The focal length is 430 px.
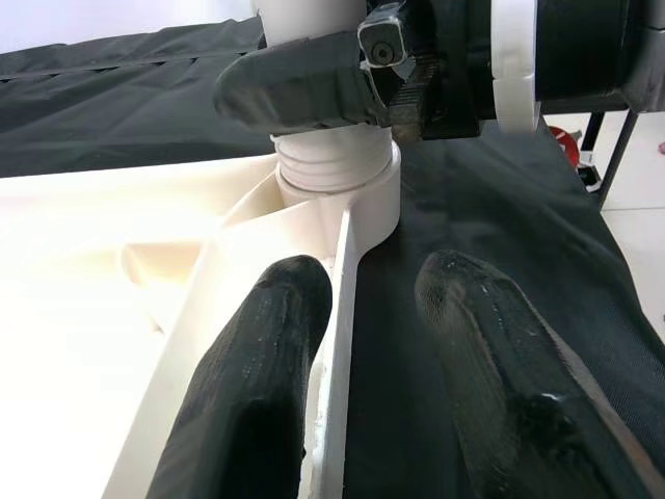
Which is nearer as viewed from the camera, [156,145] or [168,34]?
[156,145]

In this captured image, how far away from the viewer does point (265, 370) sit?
0.061 metres

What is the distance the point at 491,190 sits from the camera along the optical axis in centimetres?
21.6

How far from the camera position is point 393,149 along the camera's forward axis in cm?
19.2

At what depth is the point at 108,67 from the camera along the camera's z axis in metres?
0.467

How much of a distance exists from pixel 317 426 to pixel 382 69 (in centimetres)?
9.7

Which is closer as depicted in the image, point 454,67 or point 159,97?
point 454,67

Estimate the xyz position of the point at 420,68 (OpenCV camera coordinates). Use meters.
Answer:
(0.024, -0.051, 0.116)

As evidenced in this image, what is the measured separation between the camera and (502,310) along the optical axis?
0.067m

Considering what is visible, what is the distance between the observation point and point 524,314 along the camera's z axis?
0.221ft

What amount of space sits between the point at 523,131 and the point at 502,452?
0.092 m

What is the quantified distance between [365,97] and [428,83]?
0.022 meters

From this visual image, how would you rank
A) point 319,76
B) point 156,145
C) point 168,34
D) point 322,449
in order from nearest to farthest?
1. point 322,449
2. point 319,76
3. point 156,145
4. point 168,34

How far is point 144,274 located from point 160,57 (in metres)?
0.369

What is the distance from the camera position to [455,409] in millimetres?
78

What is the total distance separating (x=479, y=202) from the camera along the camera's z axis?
0.211m

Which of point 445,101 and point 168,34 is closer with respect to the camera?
point 445,101

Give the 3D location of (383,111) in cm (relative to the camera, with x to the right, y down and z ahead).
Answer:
(1.5, -4.3, 12.9)

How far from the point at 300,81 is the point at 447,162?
0.426 feet

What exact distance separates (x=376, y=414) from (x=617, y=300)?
10.4cm

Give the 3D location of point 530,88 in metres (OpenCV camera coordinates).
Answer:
(0.051, -0.043, 0.109)

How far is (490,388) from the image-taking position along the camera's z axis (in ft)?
0.205

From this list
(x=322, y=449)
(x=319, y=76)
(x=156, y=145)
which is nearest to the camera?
(x=322, y=449)
